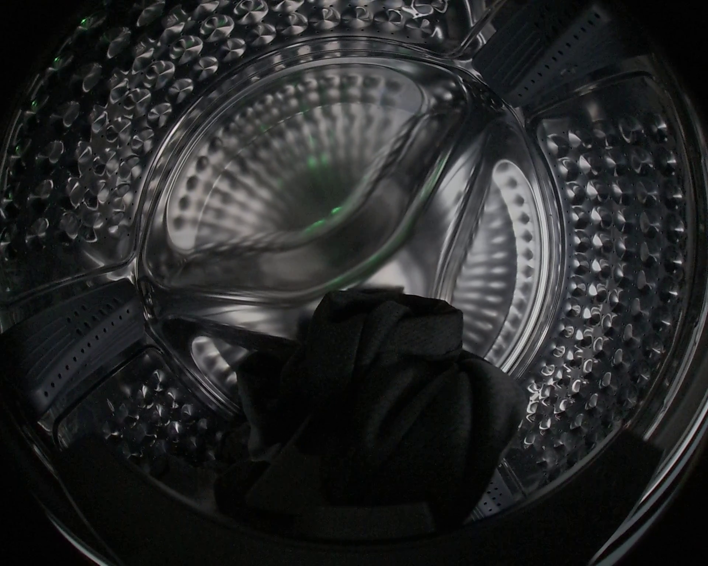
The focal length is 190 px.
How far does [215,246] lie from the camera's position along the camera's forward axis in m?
0.150

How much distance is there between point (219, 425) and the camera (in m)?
0.178

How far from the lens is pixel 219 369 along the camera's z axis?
0.191 meters

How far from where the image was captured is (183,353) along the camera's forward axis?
17.1 cm

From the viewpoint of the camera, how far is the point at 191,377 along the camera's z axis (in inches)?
6.97

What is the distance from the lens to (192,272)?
147 mm

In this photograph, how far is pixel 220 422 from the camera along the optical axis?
0.181m

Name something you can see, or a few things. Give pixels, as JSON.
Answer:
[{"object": "perforated steel drum", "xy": [612, 220]}, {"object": "crumpled dark cloth garment", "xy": [369, 412]}]

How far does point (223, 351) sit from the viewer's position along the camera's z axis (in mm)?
185
